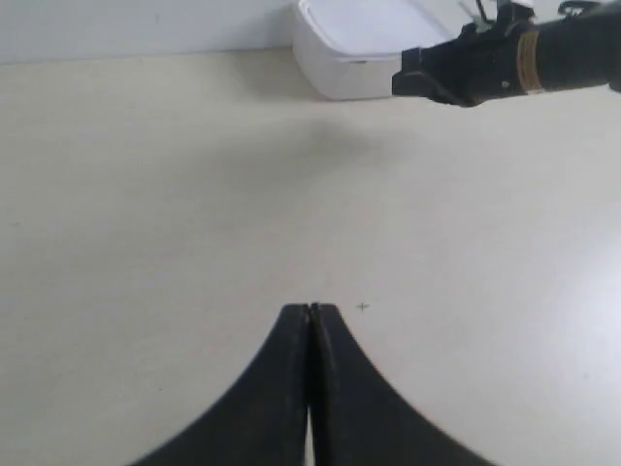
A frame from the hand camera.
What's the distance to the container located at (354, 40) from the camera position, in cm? Close to 54.2 centimeters.
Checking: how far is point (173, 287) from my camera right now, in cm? 36.0 centimeters, roughly.
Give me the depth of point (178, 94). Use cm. Maybe 52.4 centimeters.
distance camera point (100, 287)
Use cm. Point (100, 287) sits about 35.0 centimeters away.
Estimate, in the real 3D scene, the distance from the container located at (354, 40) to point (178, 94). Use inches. They're about 8.1 inches apart.
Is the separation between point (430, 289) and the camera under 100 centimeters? yes
